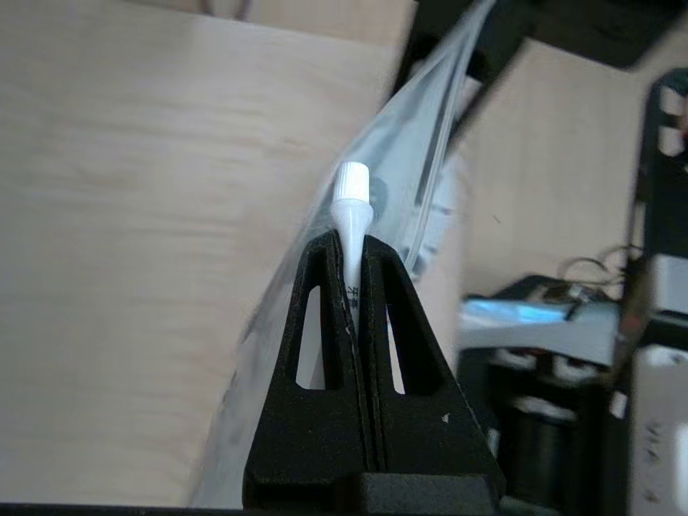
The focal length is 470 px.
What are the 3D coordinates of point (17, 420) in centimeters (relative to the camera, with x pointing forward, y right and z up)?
(21.1, -15.8, -7.9)

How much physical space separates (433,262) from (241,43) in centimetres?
18.3

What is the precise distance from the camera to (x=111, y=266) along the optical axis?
240mm

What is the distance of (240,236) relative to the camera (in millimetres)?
253

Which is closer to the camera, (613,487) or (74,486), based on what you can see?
(74,486)

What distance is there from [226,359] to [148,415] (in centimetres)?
4.6

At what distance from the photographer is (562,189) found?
3.805ft

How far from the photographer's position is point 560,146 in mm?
1192

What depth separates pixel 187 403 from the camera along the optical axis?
8.76 inches

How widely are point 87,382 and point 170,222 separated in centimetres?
9.3

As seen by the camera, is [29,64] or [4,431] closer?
[4,431]

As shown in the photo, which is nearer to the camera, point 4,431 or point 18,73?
point 4,431

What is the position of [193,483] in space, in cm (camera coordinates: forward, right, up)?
(21.3, -7.1, -10.6)

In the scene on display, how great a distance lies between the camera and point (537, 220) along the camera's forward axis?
44.37 inches

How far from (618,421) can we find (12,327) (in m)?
0.48

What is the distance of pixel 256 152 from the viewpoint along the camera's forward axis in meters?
0.27

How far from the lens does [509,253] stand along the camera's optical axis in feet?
3.59

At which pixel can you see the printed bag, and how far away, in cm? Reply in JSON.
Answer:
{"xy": [393, 186], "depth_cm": 14.7}
